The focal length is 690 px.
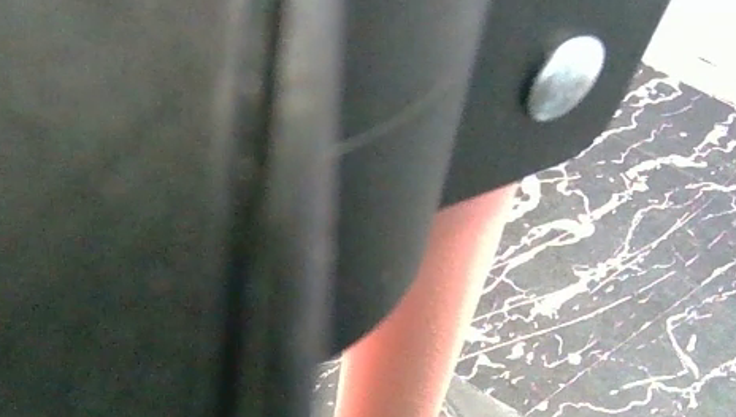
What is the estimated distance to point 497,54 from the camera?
0.208ft

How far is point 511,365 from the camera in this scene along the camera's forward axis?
0.38 meters

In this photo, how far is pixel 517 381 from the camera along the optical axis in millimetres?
376

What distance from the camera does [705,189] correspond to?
18.81 inches

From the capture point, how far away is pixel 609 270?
0.43 meters

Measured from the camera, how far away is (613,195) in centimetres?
47.6

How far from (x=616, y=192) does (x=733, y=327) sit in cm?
11.7

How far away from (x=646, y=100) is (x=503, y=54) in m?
0.53

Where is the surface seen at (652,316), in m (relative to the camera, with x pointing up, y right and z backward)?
(-0.062, 0.160, -0.406)

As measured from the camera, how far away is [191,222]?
0.145 ft

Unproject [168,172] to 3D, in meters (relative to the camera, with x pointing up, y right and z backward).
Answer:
(0.002, -0.013, -0.044)

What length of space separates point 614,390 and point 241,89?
36.9cm

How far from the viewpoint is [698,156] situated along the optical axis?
0.50 meters

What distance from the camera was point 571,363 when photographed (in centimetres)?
38.4

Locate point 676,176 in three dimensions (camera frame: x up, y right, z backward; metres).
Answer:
(0.020, 0.204, -0.487)
